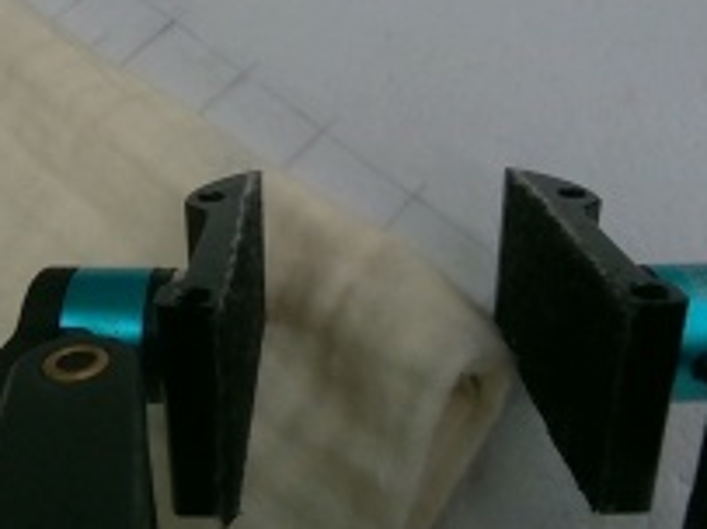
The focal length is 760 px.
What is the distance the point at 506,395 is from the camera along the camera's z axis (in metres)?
0.091

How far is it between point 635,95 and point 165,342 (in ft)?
0.300

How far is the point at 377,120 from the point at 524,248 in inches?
1.81

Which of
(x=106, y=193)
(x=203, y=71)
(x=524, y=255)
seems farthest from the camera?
(x=203, y=71)

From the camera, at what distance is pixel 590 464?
7.7 cm

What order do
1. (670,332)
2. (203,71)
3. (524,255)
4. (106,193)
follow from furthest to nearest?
(203,71) → (106,193) → (524,255) → (670,332)

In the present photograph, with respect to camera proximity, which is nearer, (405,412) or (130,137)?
(405,412)

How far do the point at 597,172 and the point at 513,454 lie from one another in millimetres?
47

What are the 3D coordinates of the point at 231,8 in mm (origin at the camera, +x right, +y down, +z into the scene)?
(-23, -48, 138)

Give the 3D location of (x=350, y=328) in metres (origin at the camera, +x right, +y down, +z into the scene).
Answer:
(-0.001, 0.008, 0.092)

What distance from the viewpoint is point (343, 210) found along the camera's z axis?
110 mm

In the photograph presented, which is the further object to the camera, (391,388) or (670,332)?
(391,388)

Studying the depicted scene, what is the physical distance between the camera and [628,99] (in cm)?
12.5

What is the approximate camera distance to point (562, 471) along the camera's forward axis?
102 millimetres

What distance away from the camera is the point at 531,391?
0.294 feet

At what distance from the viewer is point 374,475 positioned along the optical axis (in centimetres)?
10.1

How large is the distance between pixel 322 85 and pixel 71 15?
2.08 inches

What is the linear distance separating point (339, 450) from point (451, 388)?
0.070 ft

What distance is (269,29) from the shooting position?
13.6cm

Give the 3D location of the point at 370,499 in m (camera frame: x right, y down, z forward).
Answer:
(0.002, 0.030, 0.101)

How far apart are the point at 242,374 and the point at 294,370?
0.015 m

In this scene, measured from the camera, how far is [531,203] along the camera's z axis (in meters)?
0.086
